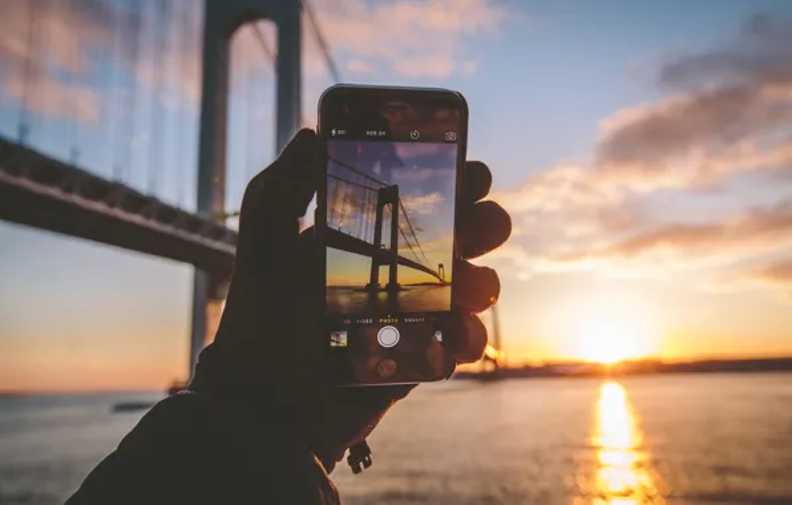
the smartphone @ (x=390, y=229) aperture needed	6.4 centimeters
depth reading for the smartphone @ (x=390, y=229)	48.0 centimeters
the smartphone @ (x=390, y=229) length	13.7 centimeters
